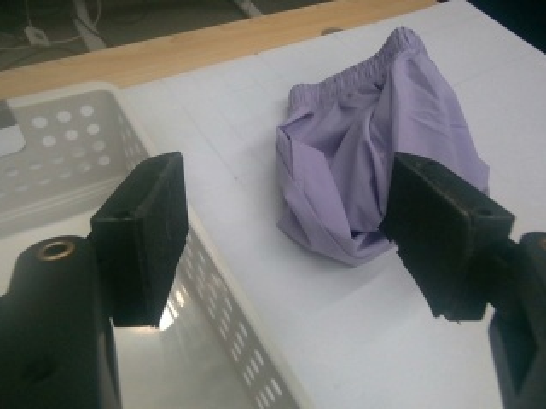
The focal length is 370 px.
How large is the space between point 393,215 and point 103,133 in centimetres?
23.2

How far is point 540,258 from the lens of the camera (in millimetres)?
69

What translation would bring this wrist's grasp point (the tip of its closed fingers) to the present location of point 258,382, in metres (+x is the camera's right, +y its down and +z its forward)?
(-0.011, 0.096, 0.082)

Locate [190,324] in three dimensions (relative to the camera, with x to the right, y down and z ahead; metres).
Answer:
(-0.055, 0.080, 0.244)

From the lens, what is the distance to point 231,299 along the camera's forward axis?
0.180m

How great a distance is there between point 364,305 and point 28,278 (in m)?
0.242

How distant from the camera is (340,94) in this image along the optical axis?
343 millimetres

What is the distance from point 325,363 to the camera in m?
0.241

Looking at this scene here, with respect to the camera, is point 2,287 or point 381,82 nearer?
point 2,287

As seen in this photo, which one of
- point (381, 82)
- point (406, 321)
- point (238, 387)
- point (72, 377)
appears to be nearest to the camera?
point (72, 377)

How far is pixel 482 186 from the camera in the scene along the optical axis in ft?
0.879

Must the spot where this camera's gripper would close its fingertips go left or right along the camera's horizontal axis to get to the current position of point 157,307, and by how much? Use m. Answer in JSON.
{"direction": "left", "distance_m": 0.029}

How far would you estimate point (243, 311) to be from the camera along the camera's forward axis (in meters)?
0.172

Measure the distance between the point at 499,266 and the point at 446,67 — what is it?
1.597 feet

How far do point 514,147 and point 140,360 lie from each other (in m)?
0.425

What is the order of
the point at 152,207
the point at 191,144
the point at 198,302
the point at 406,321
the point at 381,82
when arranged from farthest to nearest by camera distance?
1. the point at 191,144
2. the point at 381,82
3. the point at 406,321
4. the point at 198,302
5. the point at 152,207

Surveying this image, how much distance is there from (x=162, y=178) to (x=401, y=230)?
0.210ft

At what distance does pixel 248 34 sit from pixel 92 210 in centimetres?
32.6

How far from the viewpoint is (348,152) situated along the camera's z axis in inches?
10.89

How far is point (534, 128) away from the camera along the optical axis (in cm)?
43.7

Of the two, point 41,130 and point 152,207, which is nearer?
point 152,207

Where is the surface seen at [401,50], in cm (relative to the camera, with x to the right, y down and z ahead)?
(10.4, -12.4, 29.8)

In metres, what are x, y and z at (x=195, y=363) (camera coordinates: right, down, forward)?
(-0.049, 0.100, 0.231)

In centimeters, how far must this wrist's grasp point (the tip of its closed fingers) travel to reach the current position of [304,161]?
17.5

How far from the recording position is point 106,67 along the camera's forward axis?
410 mm

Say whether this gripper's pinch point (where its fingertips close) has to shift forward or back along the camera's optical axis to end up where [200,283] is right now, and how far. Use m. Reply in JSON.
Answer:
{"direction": "forward", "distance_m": 0.116}
